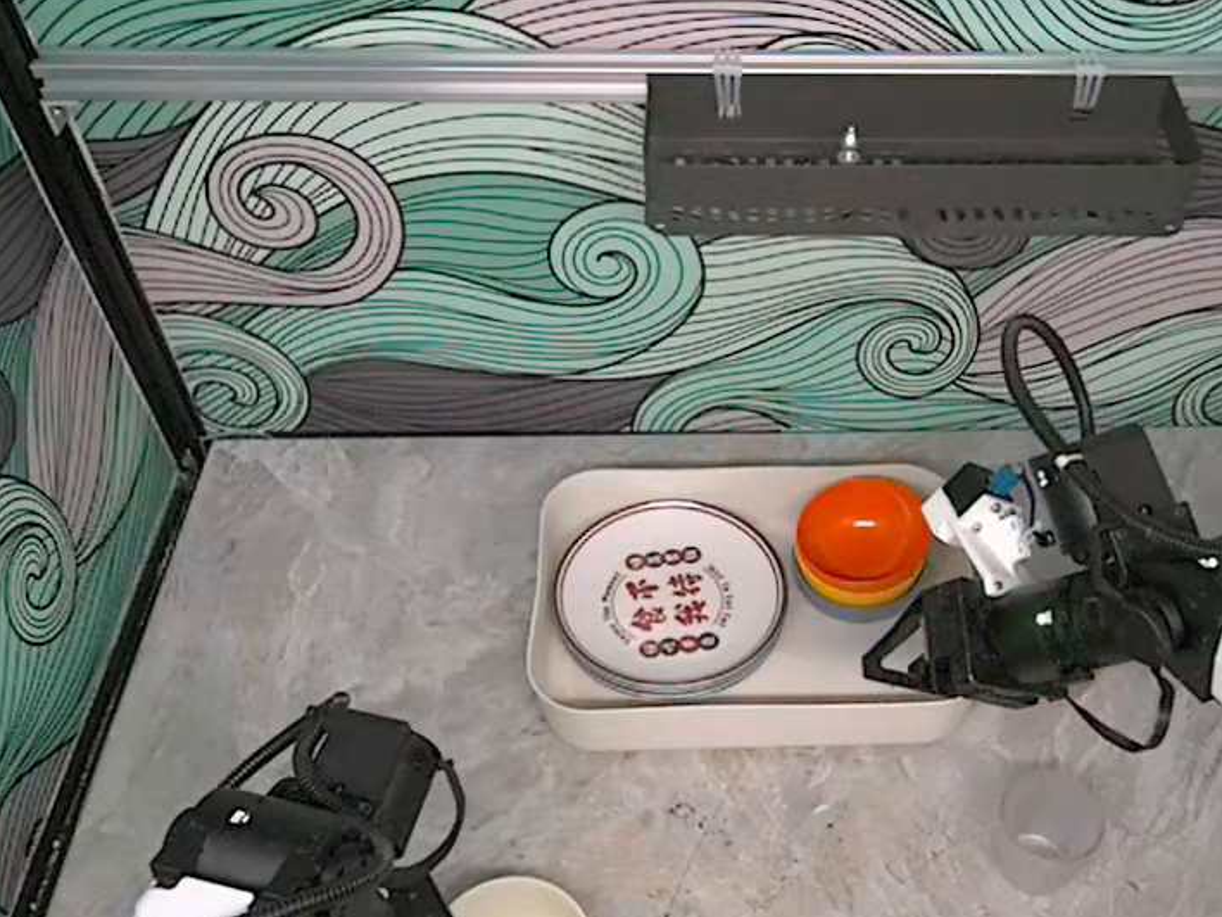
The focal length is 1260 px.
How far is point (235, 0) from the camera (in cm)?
95.2
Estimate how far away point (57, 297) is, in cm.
106.7
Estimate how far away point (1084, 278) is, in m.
1.166
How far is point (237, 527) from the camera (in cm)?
117.5
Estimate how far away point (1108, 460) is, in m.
0.664
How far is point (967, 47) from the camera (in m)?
0.988
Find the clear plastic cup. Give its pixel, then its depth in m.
(1046, 834), 0.965 m
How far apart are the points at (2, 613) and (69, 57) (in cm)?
43.3
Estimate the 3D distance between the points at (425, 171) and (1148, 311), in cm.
67.5
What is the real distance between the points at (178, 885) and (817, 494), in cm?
68.0
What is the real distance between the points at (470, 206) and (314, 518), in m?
0.330
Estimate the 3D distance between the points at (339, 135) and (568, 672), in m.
0.487
